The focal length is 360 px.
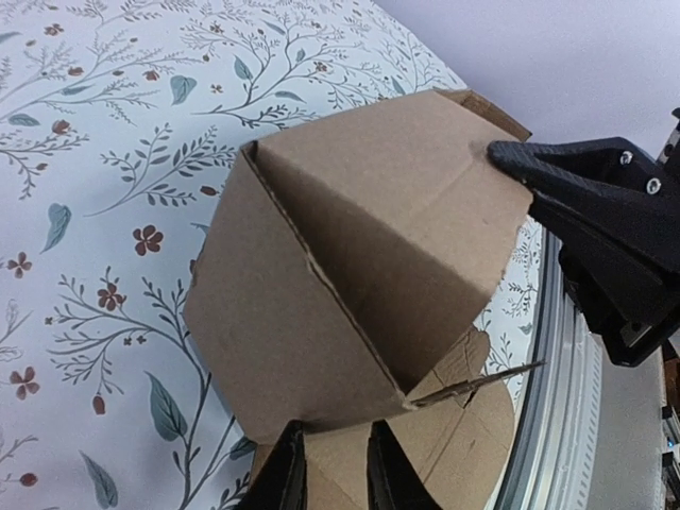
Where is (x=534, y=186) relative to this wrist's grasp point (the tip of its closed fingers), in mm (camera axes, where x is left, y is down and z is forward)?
(-59, -72, 4)

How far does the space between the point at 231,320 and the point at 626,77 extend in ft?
2.213

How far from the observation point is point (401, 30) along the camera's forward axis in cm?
49.8

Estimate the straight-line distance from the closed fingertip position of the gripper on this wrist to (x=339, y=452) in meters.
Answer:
0.089

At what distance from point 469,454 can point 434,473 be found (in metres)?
0.037

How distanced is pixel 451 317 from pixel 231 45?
0.300m

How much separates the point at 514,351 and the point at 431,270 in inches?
10.77

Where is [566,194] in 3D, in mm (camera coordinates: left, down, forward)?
(-68, -16, 92)

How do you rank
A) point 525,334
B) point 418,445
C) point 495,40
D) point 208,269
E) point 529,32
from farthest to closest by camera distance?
1. point 495,40
2. point 529,32
3. point 525,334
4. point 418,445
5. point 208,269

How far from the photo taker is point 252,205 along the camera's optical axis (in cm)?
8.3

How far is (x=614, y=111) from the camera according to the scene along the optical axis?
18.35 inches

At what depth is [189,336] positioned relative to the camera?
159 millimetres

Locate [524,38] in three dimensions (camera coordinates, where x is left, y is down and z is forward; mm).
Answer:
(-310, -349, 475)

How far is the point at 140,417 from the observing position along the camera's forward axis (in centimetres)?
13.0

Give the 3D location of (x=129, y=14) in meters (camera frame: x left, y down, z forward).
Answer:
(0.175, -0.198, 0.225)

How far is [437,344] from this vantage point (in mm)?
67

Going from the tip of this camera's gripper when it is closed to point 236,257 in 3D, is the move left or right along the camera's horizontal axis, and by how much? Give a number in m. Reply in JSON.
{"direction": "left", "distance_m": 0.028}

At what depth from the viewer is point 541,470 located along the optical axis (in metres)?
0.237

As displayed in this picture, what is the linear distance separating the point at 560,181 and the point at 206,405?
0.165 m

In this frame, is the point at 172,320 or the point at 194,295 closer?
the point at 194,295

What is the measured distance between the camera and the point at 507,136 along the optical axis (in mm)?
132

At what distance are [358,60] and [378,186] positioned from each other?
35.4 centimetres

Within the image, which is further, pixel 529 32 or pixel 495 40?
pixel 495 40

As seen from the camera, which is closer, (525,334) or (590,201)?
(590,201)

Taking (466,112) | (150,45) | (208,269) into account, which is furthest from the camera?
(150,45)

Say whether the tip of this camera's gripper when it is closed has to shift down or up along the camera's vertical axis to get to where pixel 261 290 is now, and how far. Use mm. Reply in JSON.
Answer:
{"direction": "up", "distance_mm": 42}

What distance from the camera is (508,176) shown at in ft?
0.323
